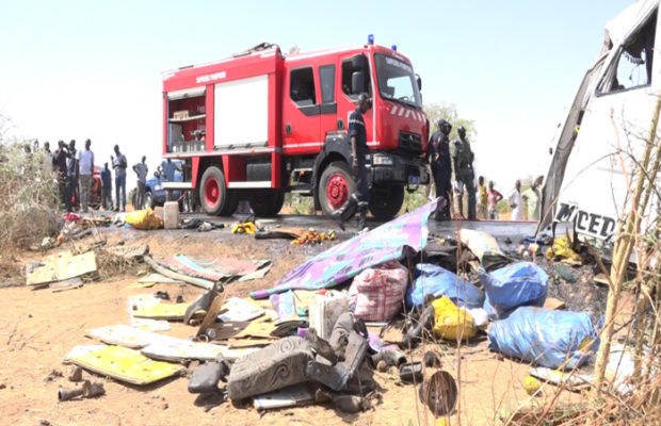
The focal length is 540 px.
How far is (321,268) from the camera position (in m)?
5.79

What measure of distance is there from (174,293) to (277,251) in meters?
1.51

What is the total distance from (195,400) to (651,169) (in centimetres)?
278

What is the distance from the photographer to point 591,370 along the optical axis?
361 centimetres

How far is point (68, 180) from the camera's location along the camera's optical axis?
15.6m

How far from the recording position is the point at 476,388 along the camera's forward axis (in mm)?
3572

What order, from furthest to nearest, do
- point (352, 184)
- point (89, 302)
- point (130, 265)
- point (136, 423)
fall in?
1. point (352, 184)
2. point (130, 265)
3. point (89, 302)
4. point (136, 423)

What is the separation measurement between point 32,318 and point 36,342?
90 centimetres

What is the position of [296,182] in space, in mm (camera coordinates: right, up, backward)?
(-652, 590, -10555)

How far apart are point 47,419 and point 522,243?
16.6 feet

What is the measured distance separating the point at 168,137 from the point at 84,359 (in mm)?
9992

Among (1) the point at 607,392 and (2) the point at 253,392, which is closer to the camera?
(1) the point at 607,392

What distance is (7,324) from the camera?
5.18 metres

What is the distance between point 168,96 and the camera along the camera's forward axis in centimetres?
1295

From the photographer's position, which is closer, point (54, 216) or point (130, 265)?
point (130, 265)

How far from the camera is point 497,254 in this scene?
538cm

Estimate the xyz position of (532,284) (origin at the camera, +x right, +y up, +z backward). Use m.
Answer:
(1.66, -0.59, -4.48)

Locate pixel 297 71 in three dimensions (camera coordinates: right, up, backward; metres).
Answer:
(-0.62, 2.67, -10.30)

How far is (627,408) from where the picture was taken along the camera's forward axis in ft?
6.15

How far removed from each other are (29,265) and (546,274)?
6.75 metres

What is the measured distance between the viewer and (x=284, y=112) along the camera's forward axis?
34.4 feet

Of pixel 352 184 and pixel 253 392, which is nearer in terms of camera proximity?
pixel 253 392

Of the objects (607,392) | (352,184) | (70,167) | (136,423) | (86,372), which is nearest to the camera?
(607,392)
